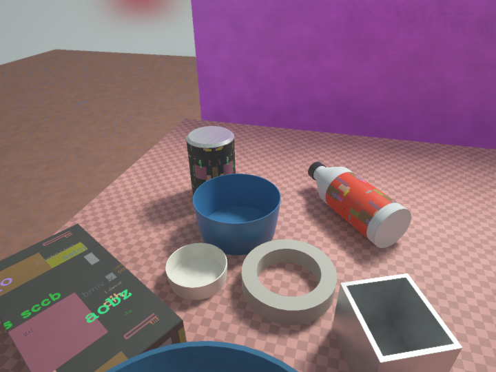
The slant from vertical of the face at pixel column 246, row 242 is 7 deg.
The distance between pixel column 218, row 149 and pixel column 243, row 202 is 4 in.
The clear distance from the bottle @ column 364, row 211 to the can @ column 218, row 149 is 5 in.
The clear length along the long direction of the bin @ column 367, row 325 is 3 in.
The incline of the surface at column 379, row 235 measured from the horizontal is 89 deg.
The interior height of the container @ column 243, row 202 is 2 in.
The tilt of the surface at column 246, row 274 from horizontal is 0 deg.
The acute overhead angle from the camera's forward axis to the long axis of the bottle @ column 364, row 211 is 26 deg.
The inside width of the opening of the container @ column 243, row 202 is 5 in.
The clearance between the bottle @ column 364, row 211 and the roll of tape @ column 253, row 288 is 3 in.
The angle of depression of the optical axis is 33 deg.
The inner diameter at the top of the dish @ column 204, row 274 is 3 in.
